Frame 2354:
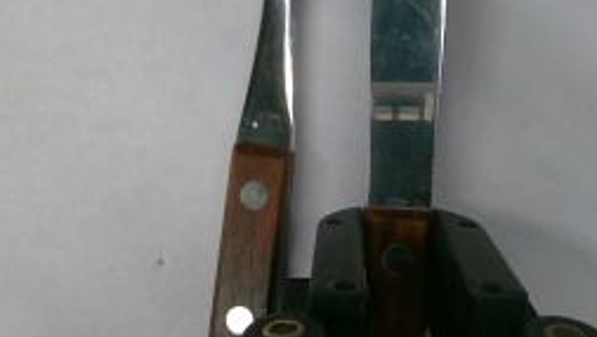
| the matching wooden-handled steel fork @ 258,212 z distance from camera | 11.0 cm |
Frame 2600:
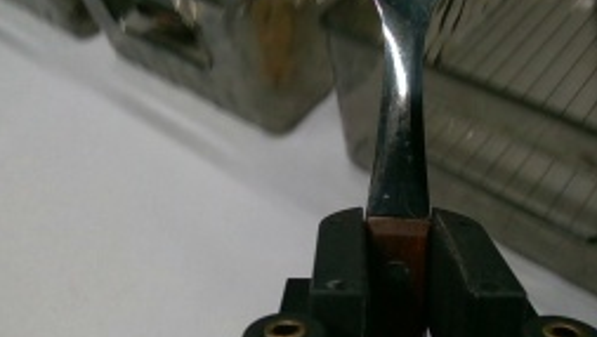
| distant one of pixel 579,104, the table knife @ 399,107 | pixel 579,104 |
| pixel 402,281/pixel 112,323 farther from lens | pixel 112,323 |
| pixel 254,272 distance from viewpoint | 21.8 cm |
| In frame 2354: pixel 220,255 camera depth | 11.2 cm |
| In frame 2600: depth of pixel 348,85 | 20.0 cm |
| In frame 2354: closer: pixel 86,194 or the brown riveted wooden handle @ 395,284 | the brown riveted wooden handle @ 395,284 |
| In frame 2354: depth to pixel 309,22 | 11.6 cm |
